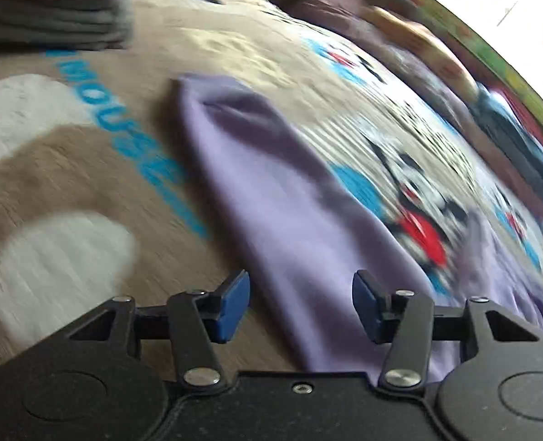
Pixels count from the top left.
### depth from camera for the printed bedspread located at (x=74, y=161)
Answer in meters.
~0.178 m

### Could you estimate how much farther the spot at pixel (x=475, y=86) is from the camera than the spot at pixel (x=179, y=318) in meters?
~1.050 m

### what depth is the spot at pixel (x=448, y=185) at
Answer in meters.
~0.542 m

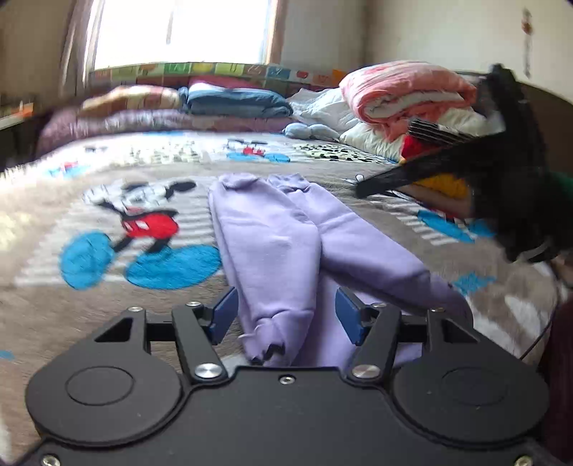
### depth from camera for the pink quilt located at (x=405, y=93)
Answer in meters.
~0.923 m

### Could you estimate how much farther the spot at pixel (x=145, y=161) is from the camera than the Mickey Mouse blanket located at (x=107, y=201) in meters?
~0.239 m

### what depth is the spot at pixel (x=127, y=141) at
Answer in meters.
~0.902 m

